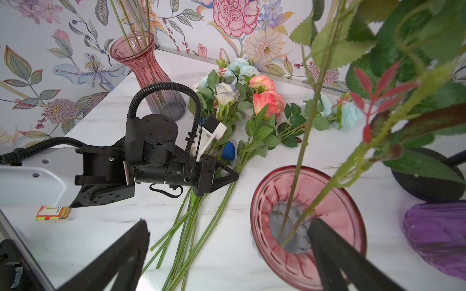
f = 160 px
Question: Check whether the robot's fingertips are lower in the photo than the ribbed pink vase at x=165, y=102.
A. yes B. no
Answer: A.

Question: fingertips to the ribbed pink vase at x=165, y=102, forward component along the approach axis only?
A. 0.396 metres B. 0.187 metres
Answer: A.

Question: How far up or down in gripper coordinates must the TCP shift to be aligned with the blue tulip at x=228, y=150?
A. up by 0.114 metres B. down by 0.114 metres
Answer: B.

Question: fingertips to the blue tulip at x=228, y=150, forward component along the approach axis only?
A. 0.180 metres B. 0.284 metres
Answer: B.

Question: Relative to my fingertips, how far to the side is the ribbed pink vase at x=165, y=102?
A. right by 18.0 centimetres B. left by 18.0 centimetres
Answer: B.

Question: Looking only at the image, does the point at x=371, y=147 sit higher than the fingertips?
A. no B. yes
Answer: B.

